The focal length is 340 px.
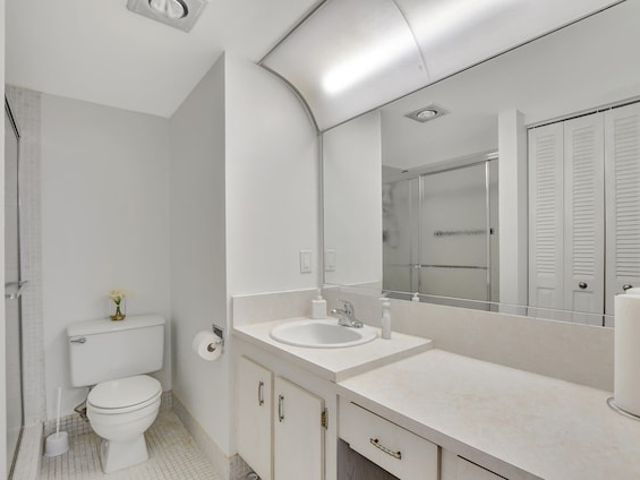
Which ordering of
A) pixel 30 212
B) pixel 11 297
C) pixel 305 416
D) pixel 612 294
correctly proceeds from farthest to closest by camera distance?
pixel 30 212 → pixel 11 297 → pixel 305 416 → pixel 612 294

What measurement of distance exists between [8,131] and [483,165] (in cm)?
221

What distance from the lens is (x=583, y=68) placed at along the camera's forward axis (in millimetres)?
1063

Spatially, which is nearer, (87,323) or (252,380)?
(252,380)

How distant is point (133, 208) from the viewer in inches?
97.3

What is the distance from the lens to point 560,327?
43.9 inches

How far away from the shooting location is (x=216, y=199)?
183 centimetres

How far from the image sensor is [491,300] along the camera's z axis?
4.30ft

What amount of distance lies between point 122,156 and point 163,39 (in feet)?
3.52

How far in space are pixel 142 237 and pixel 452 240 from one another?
2130mm

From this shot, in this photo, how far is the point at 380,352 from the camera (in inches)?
51.7

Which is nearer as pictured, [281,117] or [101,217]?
[281,117]

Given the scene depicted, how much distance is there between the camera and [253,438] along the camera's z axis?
5.20ft

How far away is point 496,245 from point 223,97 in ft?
4.80

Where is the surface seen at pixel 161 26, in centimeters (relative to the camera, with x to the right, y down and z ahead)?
(-72, -97, 157)

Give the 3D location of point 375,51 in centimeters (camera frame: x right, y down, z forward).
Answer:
(25, -85, 153)

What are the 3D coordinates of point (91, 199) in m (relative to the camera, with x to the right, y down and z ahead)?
(-1.54, -0.27, 2.33)

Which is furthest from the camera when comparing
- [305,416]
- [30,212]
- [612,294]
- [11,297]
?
[30,212]

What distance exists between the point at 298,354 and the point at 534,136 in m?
1.17

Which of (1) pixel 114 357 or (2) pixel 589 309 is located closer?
(2) pixel 589 309

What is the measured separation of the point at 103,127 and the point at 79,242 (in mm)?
801

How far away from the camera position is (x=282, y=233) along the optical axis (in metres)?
1.93

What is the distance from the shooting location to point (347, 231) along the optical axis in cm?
194
